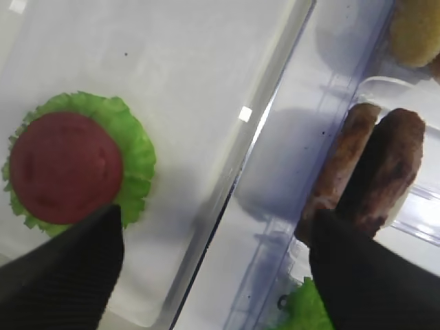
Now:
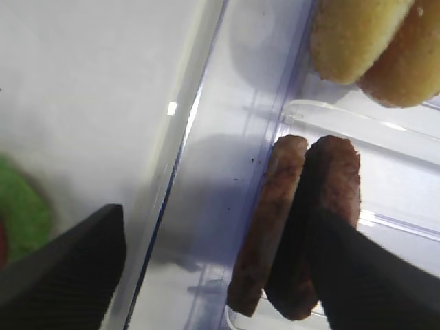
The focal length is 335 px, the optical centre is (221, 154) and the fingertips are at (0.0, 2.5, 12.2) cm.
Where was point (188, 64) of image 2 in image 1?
[277, 45]
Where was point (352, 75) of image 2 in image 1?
[426, 56]
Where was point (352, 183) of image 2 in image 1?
[416, 141]
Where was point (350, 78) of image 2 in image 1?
[423, 58]
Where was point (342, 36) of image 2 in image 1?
[420, 22]
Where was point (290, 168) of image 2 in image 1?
[365, 122]
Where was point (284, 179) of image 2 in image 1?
[359, 130]
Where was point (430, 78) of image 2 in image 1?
out of view
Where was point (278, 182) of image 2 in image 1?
[354, 132]
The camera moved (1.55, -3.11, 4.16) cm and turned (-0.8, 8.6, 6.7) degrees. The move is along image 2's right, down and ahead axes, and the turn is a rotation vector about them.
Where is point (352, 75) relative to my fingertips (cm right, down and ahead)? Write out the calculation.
Match in image 1: (426, 56)
Lens distortion: small
Without the rotation = (426, 56) rotated by (0.8, -8.6, -6.7) degrees = (351, 39)
Disparity in y = 39 − 75 = -36 px
Pixels from centre = 39 − 154 = -115 px
Depth = (focal length × move down − pixels from centre × move ahead) ÷ disparity = (335 × (-3.11) − (-115) × 4.16) ÷ (-36) = (-1041.85 − (-478.4)) ÷ (-36) = -563.45 ÷ (-36) = 15.7 cm
Right of the camera = (x − centre x) × depth ÷ focal length = (352 − 221) × 15.7 ÷ 335 = 6.1 cm
Down from the camera = (y − centre y) × depth ÷ focal length = (75 − 154) × 15.7 ÷ 335 = -3.7 cm
Offset = (right, down, depth) − fingertips = (6.1, -3.7, 15.7) − (0.0, 2.5, 12.2) = (6.1, -6.2, 3.5) cm
Is that point where the fingertips would close? no
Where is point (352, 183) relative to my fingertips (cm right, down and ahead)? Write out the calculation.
Match in image 1: (416, 141)
Lens distortion: small
Without the rotation = (416, 141) rotated by (0.8, -8.6, -6.7) degrees = (351, 119)
Disparity in y = 119 − 183 = -64 px
Pixels from centre = 119 − 154 = -35 px
Depth = (focal length × move down − pixels from centre × move ahead) ÷ disparity = (335 × (-3.11) − (-35) × 4.16) ÷ (-64) = (-1041.85 − (-145.6)) ÷ (-64) = -896.25 ÷ (-64) = 14.0 cm
Right of the camera = (x − centre x) × depth ÷ focal length = (352 − 221) × 14.0 ÷ 335 = 5.5 cm
Down from the camera = (y − centre y) × depth ÷ focal length = (183 − 154) × 14.0 ÷ 335 = 1.2 cm
Offset = (right, down, depth) − fingertips = (5.5, 1.2, 14.0) − (0.0, 2.5, 12.2) = (5.5, -1.3, 1.8) cm
Is that point where the fingertips would close? no
